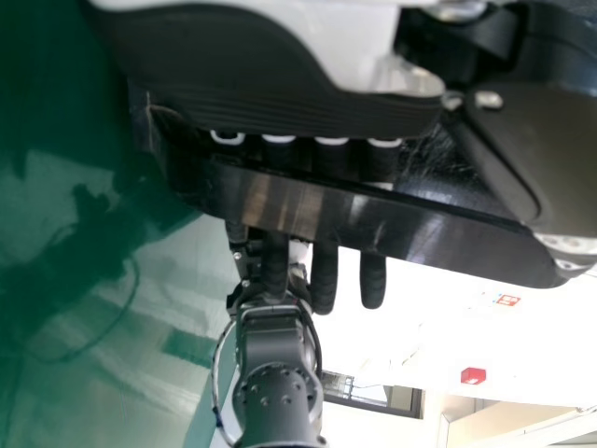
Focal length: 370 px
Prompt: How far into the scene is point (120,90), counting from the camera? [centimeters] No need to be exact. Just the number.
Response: 16

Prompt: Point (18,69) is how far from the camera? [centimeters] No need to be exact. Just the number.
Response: 10

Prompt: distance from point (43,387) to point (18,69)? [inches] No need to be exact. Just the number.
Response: 6

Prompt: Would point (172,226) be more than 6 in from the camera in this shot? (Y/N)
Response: Y.

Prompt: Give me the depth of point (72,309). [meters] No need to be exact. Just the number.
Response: 0.17

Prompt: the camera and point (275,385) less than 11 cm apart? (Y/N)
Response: N.

